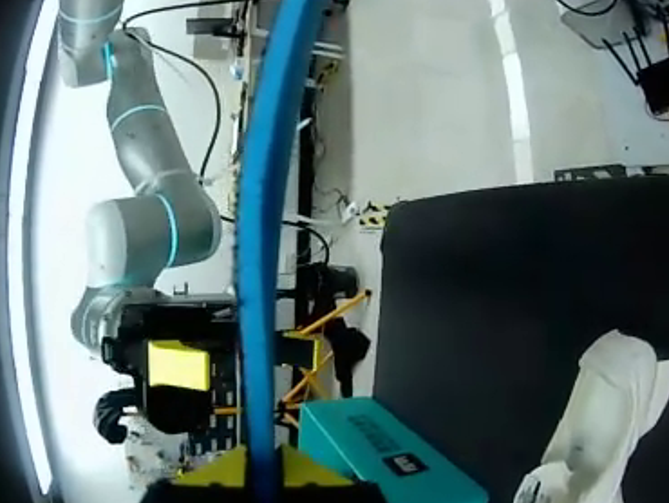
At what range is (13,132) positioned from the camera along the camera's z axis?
2.149 metres

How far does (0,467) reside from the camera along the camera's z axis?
1.926m

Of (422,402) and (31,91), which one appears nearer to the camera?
(422,402)

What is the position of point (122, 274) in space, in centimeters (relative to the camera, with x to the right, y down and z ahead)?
(-23.2, 1.9, 37.3)

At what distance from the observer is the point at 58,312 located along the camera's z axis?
253.2cm

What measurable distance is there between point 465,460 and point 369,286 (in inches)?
76.26

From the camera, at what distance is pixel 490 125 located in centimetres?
146.3

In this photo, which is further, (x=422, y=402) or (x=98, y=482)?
(x=98, y=482)

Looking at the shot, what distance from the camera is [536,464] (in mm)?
371

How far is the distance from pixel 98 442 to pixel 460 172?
3465 millimetres

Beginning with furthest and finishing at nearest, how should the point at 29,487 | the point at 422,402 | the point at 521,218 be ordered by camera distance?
the point at 29,487 > the point at 422,402 > the point at 521,218

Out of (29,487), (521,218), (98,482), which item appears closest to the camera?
(521,218)

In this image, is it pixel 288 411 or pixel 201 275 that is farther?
pixel 201 275

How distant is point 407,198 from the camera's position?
6.797 feet

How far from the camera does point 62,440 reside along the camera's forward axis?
2452 millimetres

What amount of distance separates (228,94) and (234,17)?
0.741 meters

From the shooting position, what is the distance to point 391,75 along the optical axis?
2175mm

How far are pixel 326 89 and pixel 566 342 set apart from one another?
3.149 metres

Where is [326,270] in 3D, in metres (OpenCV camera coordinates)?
(-0.057, 0.133, 2.692)

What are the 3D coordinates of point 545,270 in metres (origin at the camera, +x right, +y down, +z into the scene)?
(0.259, 0.012, 0.414)

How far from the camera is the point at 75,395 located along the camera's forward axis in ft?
8.333

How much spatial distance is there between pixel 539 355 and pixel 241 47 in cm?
303.3

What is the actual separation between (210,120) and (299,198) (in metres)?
1.049
